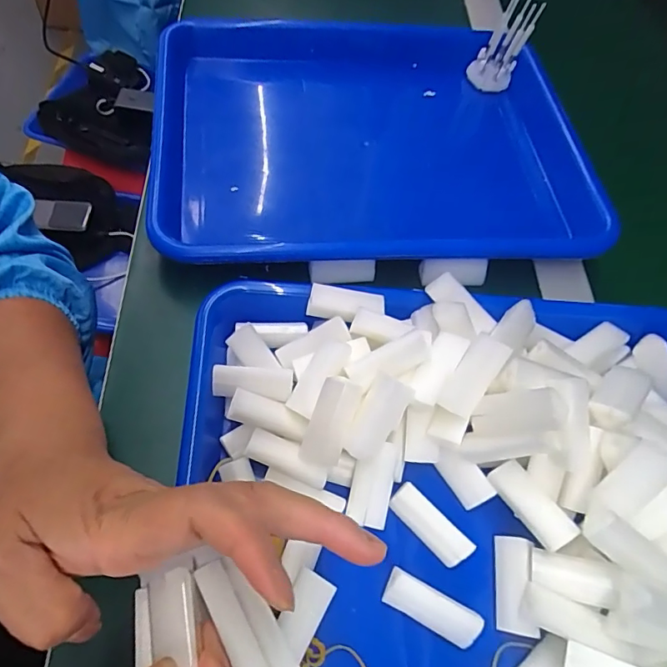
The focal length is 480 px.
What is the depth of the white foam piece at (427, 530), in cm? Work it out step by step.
Endpoints: (395, 493), (465, 560)
Physical span ≈ 5.3 cm
Apparent span = √((465 − 395)² + (560 − 493)²) = 97 px
Depth = focal length × physical span ÷ apparent span = 480 × 5.3 ÷ 97 = 26.2 cm
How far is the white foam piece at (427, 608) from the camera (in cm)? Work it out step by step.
Endpoints: (387, 583), (478, 637)
Physical span ≈ 5.4 cm
Apparent span = √((478 − 387)² + (637 − 583)²) = 106 px
Depth = focal length × physical span ÷ apparent span = 480 × 5.4 ÷ 106 = 24.5 cm
